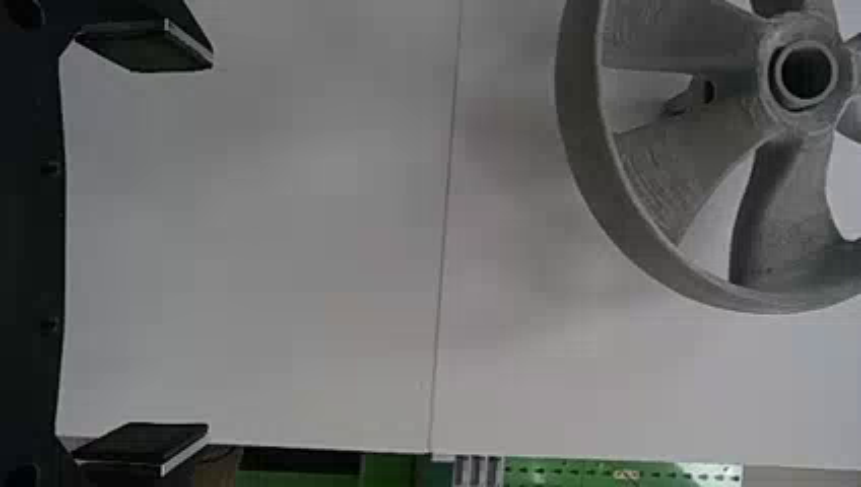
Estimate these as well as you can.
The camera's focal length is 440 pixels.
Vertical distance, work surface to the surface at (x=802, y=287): 9.0cm
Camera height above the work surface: 35.9cm
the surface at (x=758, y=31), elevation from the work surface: 11.8cm
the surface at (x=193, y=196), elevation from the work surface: 0.0cm
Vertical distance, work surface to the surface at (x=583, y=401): 0.0cm
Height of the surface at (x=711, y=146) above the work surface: 10.6cm
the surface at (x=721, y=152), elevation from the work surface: 10.6cm
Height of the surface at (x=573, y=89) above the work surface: 12.1cm
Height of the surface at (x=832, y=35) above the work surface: 11.5cm
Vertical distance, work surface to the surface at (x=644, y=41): 9.8cm
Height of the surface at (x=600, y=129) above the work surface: 13.3cm
